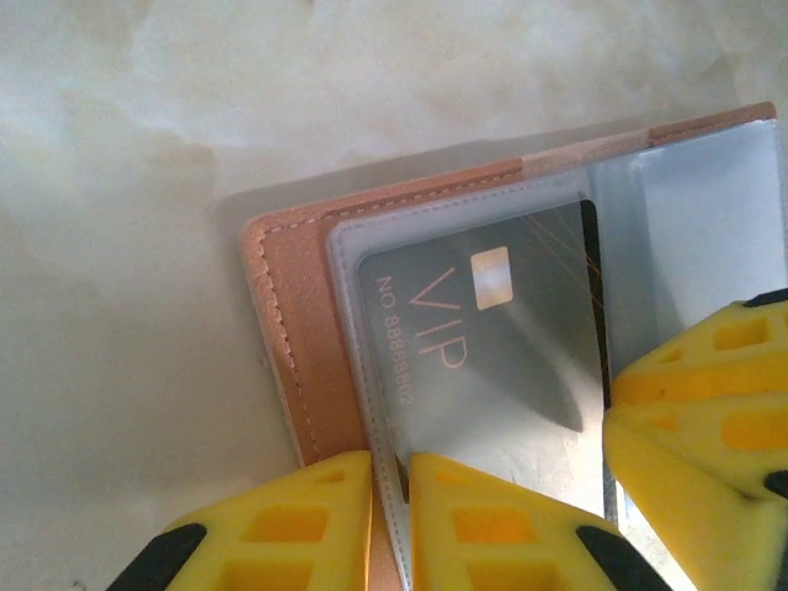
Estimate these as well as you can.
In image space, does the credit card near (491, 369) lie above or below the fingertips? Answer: Above.
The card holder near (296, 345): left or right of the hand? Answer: Left.
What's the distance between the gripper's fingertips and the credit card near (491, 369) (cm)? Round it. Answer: 3 centimetres.
